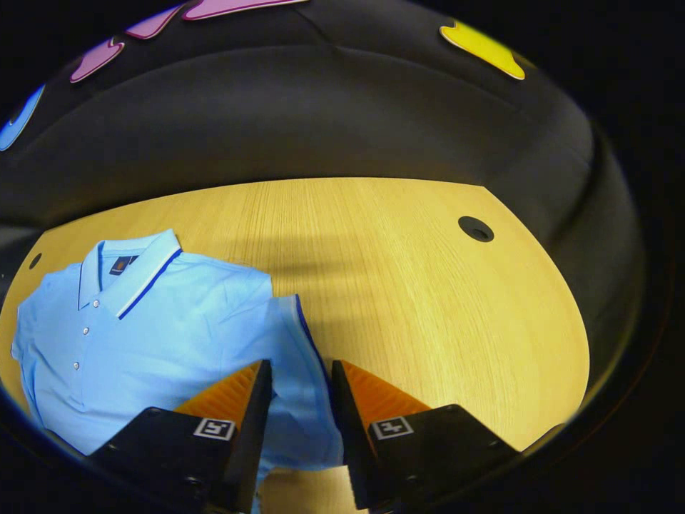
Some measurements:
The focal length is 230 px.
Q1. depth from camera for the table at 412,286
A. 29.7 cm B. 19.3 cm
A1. B.

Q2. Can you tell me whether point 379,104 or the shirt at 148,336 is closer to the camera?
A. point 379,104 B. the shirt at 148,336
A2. B.

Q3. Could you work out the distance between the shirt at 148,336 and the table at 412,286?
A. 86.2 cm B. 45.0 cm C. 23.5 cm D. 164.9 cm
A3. C.

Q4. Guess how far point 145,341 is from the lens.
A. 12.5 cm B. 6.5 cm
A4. A.

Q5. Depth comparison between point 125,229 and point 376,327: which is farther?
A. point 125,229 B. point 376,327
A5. A.

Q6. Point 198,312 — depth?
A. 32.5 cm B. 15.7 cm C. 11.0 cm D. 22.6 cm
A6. B.

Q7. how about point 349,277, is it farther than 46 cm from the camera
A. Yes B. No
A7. B.

